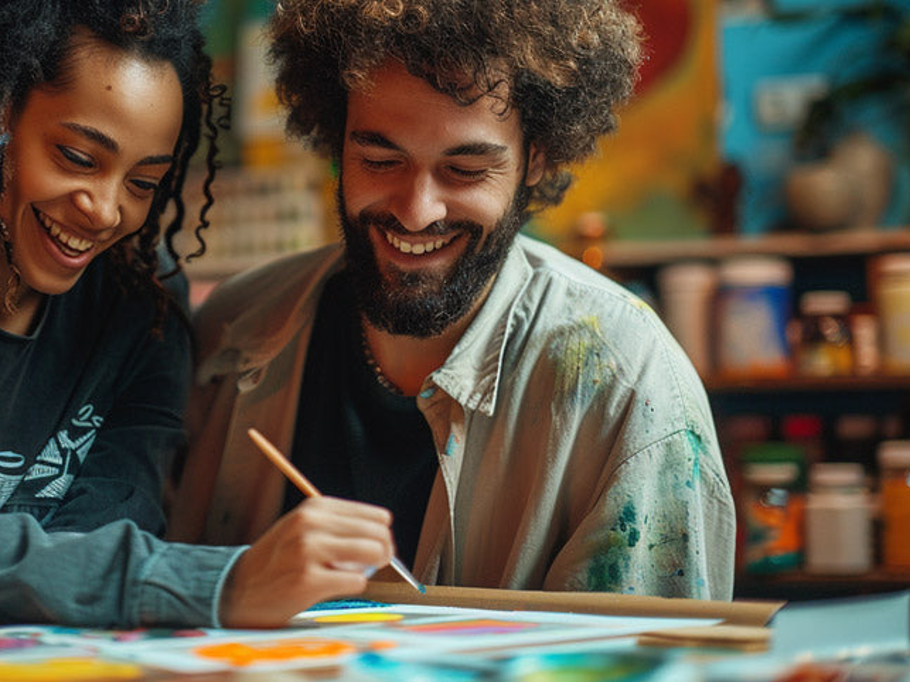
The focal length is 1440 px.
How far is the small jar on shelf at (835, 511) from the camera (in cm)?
327.3
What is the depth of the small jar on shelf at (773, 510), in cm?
336.1
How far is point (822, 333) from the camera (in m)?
3.396
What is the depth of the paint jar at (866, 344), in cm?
337.5
